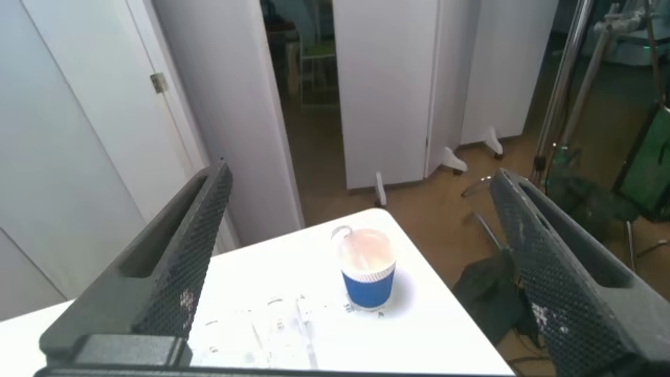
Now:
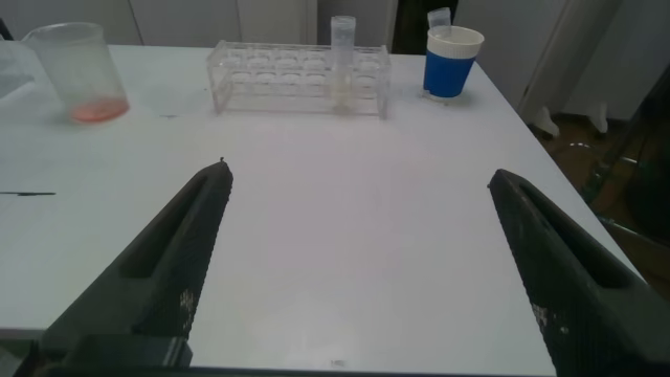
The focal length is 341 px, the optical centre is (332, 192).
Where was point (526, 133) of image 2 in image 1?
[476, 338]
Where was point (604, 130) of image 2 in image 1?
[500, 151]
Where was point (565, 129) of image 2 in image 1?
[470, 158]
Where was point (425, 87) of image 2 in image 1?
[352, 300]
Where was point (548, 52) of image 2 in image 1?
[433, 107]
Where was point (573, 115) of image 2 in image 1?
[471, 144]
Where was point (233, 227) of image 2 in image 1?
out of view
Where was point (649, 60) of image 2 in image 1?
[512, 85]
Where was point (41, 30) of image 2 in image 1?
out of view
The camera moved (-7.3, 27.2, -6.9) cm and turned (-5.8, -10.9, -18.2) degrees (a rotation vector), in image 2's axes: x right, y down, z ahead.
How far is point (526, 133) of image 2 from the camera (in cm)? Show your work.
In image 1: (476, 338)
Lens distortion: small
With the camera's turn undone = (476, 338) rotated by (5.8, 10.9, 18.2) degrees = (498, 359)
Parallax in y = 359 - 133 = 226 px
Pixels from centre = 359 - 192 = 167 px
Depth = (focal length * move down - pixels from centre * move ahead) / parallax = (341 * 27.2 - 167 * (-6.9)) / 226 = (9275.2 - (-1152.3)) / 226 = 10427.5 / 226 = 46.1 cm
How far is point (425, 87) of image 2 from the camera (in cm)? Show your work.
In image 1: (352, 300)
Lens distortion: small
With the camera's turn undone = (352, 300) rotated by (5.8, 10.9, 18.2) degrees = (386, 276)
Parallax in y = 276 - 87 = 189 px
Pixels from centre = 276 - 192 = 84 px
Depth = (focal length * move down - pixels from centre * move ahead) / parallax = (341 * 27.2 - 84 * (-6.9)) / 189 = (9275.2 - (-579.6)) / 189 = 9854.8 / 189 = 52.1 cm
